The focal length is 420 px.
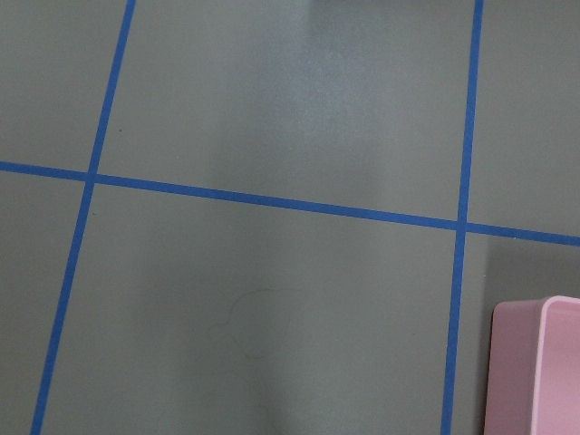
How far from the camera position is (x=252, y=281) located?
17.19 inches

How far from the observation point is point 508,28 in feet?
1.561

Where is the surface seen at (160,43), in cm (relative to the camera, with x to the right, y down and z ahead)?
(-14.8, -19.6, 47.6)

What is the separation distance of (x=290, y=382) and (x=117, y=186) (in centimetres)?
27.5

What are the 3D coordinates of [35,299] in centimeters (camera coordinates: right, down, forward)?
(-26.5, 8.7, 43.5)

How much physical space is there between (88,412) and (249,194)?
0.273 metres

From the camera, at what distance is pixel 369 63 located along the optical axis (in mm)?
471

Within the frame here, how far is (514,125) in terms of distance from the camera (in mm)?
459

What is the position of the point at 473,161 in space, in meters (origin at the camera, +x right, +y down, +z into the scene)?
(0.197, -0.059, 0.454)

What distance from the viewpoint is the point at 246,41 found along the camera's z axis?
0.476m

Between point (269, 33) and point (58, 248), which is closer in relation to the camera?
point (58, 248)

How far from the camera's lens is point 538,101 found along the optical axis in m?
0.463

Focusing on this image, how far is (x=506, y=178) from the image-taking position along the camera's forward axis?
1.477 feet

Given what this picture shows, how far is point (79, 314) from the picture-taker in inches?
17.02

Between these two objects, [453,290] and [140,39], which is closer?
[453,290]

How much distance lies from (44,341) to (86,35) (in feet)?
1.112

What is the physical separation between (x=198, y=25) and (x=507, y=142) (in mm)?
369

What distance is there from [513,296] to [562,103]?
22.2 centimetres

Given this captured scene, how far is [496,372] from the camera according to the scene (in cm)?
39.8

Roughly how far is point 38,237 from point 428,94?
0.450 metres

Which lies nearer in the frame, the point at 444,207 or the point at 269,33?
the point at 444,207
